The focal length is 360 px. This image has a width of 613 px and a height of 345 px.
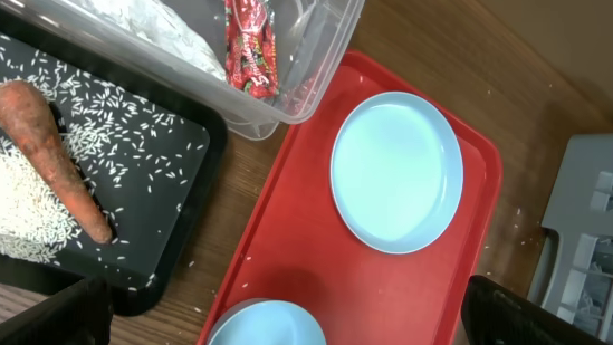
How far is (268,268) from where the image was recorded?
37.4 centimetres

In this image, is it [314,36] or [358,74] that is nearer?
[314,36]

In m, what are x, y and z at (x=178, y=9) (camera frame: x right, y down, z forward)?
(-0.123, -0.156, 0.336)

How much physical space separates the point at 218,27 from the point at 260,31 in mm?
42

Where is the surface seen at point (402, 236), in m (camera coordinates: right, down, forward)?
(0.114, 0.076, 0.440)

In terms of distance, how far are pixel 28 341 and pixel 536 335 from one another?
3.73 inches

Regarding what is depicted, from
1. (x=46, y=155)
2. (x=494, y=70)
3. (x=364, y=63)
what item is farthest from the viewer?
(x=494, y=70)

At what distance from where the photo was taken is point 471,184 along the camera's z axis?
492 mm

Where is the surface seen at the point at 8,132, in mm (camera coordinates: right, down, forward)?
(-229, -31, 264)

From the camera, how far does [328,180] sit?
0.404 metres

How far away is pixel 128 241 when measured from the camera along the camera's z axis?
12.59 inches

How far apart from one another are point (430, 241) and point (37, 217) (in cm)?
40.1

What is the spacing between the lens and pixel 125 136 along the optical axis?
320 millimetres

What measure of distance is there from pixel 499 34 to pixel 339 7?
0.321 m

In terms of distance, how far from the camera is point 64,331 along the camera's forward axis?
0.243 ft

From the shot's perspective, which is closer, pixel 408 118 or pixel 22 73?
pixel 22 73

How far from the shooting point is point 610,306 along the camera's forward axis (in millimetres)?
441

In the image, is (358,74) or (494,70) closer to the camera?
(358,74)

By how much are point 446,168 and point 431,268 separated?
0.418ft

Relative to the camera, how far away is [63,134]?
11.79 inches

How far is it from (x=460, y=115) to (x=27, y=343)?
1.666ft

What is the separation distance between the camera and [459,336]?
480 millimetres

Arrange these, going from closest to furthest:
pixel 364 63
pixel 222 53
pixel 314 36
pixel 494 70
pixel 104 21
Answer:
pixel 104 21
pixel 222 53
pixel 314 36
pixel 364 63
pixel 494 70
